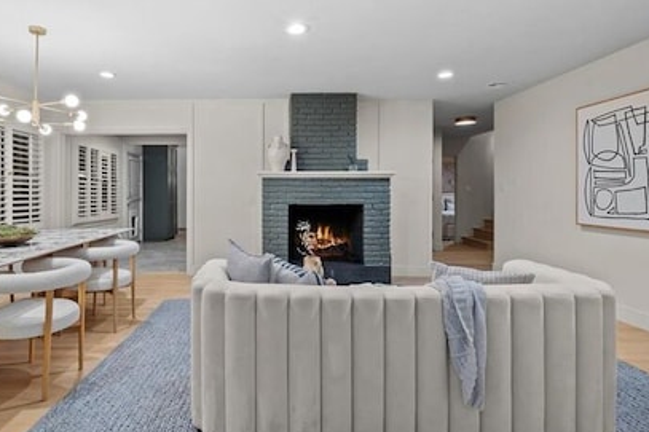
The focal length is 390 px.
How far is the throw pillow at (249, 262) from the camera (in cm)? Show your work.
Edge pixels: (226, 261), (272, 261)
Physical span ~ 22.7 cm
Span in pixels = 272 - 226 = 46 px
Distance = focal length * physical span / span in pixels = 390 * 22.7 / 46 = 192.5 cm
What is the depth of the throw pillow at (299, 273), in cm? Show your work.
Edge pixels: (270, 274), (323, 278)
Physical span ~ 25.7 cm
Span in pixels = sqrt((323 - 270)**2 + (278 - 274)**2) = 53 px
Distance = focal length * physical span / span in pixels = 390 * 25.7 / 53 = 189.1 cm
